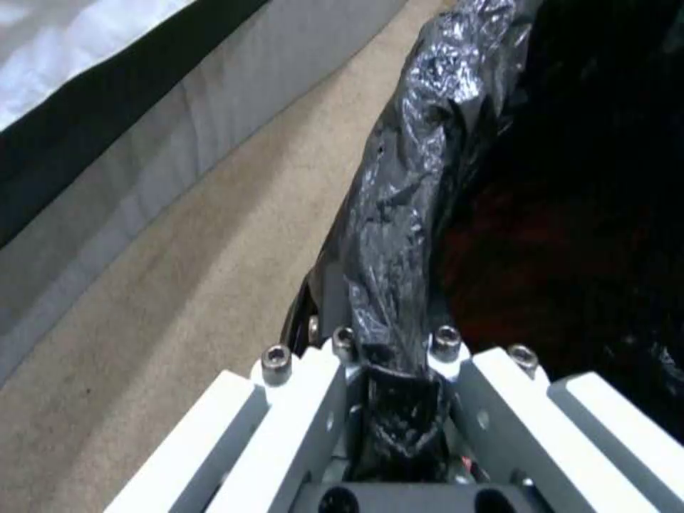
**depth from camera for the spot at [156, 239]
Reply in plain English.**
Estimated at 53.0 centimetres.

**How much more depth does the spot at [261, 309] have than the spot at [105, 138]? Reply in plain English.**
My estimate is 15.9 centimetres.

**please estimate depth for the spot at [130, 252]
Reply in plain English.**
Looks like 51.4 centimetres.

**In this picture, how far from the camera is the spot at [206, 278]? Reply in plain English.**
The depth is 50.9 centimetres.

